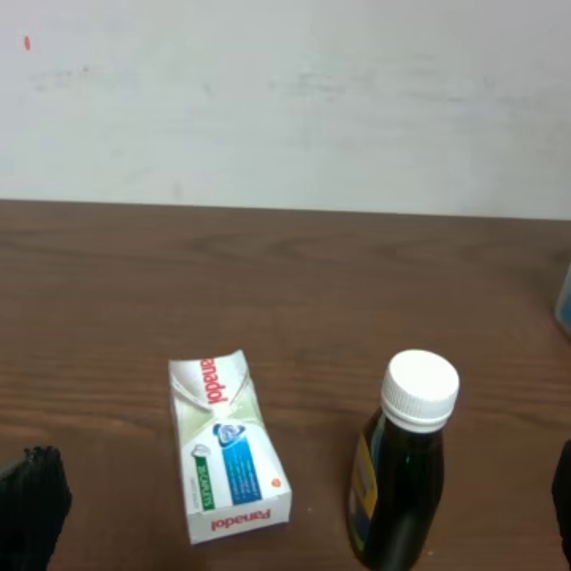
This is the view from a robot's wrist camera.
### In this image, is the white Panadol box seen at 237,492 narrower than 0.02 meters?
nope

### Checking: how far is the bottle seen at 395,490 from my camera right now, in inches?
approx. 8.7 inches

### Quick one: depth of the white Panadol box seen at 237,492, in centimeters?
approx. 24.7 centimeters

